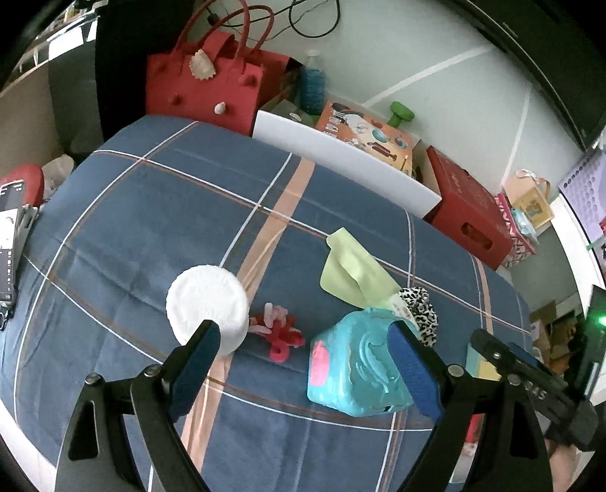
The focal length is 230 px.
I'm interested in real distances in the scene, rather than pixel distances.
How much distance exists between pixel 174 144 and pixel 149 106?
0.234m

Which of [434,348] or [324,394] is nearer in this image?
[324,394]

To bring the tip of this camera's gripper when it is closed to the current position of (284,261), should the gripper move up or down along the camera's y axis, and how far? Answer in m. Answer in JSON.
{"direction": "up", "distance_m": 0.034}

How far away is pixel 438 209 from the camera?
0.480 m

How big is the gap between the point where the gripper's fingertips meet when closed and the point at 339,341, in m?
0.046

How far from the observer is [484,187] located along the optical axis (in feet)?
2.024

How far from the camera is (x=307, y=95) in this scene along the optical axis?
0.514 meters

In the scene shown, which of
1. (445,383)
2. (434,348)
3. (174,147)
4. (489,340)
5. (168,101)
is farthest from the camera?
(168,101)

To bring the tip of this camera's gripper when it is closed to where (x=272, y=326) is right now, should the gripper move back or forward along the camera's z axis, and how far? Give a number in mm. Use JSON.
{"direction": "forward", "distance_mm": 77}

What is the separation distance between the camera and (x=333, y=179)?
37.4 centimetres

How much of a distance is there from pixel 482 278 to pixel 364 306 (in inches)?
13.61

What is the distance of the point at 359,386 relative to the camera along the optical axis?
0.460 ft

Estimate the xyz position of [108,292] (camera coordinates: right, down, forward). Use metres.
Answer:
(-0.201, 0.033, 0.178)

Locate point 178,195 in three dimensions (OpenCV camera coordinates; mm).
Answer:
(-157, -83, 258)

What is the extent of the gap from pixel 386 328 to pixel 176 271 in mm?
206

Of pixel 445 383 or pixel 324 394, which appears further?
pixel 324 394

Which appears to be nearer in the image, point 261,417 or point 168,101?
point 261,417

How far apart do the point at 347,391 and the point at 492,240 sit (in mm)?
642

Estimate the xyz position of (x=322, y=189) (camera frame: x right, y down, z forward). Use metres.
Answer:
(0.032, -0.109, 0.348)

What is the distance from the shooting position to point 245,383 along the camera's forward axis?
191 millimetres

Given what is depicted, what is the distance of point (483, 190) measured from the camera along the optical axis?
584 millimetres

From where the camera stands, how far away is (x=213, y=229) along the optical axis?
0.254m

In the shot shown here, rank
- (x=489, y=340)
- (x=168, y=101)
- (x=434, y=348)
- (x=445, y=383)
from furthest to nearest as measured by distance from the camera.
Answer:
(x=168, y=101) > (x=434, y=348) > (x=489, y=340) > (x=445, y=383)

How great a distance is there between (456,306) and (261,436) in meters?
0.346

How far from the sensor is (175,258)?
223 mm

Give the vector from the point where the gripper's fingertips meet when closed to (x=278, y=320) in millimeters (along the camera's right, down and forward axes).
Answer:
(-22, 21, 81)

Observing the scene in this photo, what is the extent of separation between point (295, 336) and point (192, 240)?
0.151 meters
